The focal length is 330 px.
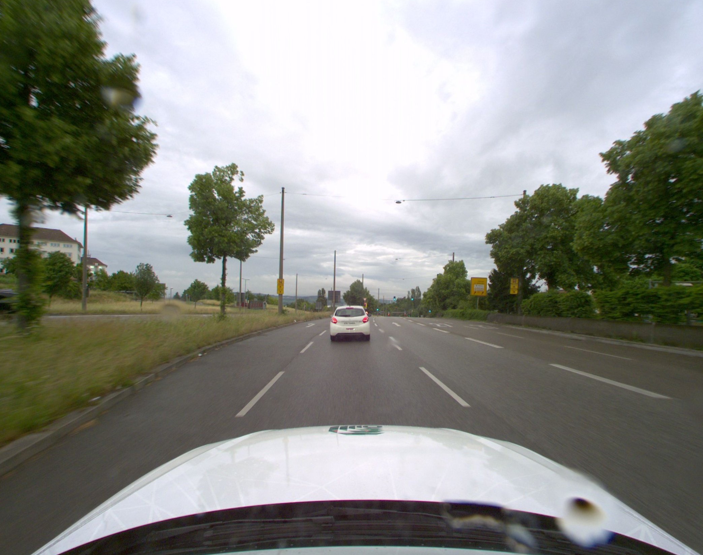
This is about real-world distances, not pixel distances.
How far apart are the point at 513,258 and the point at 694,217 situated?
34.1 feet

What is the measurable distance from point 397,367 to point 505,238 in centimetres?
2130

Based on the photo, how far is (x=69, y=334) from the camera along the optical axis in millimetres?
8487

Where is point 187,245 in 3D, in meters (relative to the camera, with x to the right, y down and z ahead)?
(-8.42, -1.60, 16.92)

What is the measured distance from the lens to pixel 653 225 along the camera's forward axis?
1555 cm

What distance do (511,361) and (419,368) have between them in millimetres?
2796

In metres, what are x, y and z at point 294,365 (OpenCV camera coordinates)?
(-1.42, 2.19, 8.01)

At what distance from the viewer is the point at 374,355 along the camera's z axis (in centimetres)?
952

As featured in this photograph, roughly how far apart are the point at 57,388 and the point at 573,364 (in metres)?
10.2

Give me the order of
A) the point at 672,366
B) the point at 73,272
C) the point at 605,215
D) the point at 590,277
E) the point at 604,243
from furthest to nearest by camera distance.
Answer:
1. the point at 73,272
2. the point at 590,277
3. the point at 605,215
4. the point at 604,243
5. the point at 672,366

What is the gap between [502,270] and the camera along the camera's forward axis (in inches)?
1063

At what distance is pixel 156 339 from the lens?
8028 mm

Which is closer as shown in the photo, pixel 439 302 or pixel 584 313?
pixel 584 313

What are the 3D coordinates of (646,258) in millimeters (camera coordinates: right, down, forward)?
(16299, -985, 18254)

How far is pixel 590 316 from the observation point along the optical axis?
18.3 meters

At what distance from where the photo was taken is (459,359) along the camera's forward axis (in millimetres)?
8740

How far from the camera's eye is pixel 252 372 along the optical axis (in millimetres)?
7293

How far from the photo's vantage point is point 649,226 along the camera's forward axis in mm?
15657

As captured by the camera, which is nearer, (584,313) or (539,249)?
(584,313)

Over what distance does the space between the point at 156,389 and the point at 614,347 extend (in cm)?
1533

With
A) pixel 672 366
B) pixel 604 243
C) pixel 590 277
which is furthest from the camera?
pixel 590 277

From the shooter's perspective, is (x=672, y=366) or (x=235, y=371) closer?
(x=235, y=371)

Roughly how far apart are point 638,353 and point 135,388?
14258 millimetres
